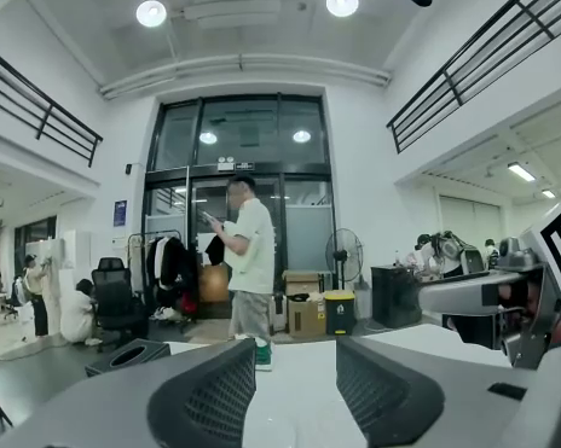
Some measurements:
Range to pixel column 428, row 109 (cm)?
approx. 223.4 centimetres
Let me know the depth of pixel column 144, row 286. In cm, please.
approx. 272.6 centimetres
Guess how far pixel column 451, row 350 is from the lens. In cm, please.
approx. 34.6 centimetres
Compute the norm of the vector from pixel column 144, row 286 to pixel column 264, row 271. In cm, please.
approx. 292.4 centimetres
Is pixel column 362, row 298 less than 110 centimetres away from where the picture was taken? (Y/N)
N
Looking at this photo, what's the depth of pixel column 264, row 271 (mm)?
approx. 1118 millimetres
